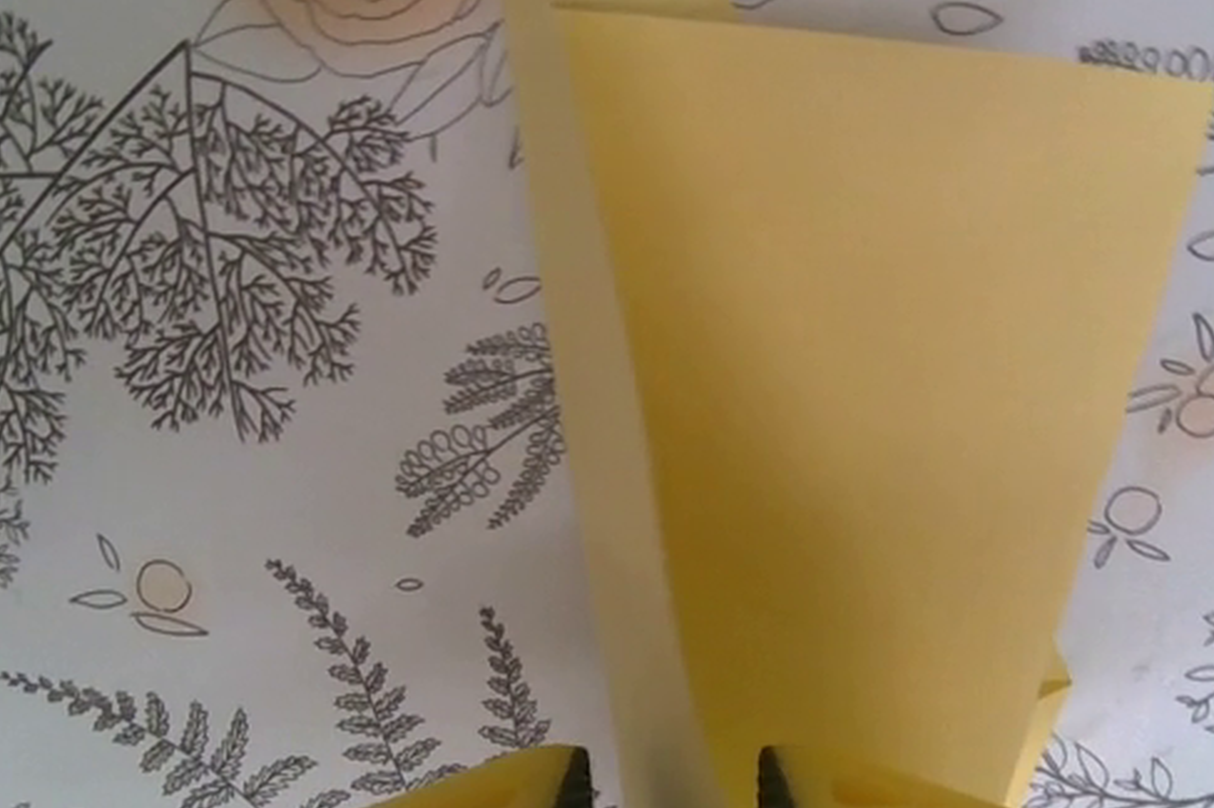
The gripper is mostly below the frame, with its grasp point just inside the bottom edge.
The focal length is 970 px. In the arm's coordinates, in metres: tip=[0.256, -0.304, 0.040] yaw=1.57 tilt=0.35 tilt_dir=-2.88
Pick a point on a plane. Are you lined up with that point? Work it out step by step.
Plane: at (899, 331)
Going straight down, the gripper lands at: (692, 693)
Gap right in the picture ≈ 0.024 m
Gap up in the picture ≈ 0.043 m
Picture right, in the arm's axes = (cos(yaw), sin(yaw)) = (cos(1.57), sin(1.57)) = (0.001, 1.000)
Picture up, in the arm's axes = (-sin(yaw), cos(yaw)) = (-1.000, 0.001)
Move = gap right × picture right + gap up × picture up = 0.024 × (0.001, 1.000) + 0.043 × (-1.000, 0.001) = (-0.043, 0.024) m
Target = tip + move = (0.256, -0.304) + (-0.043, 0.024) = (0.213, -0.280) m
Length of the move = √((-0.043)² + 0.024²) = 0.049 m
Lined up (within 0.02 m)? 0.049 ≥ 0.02, so no
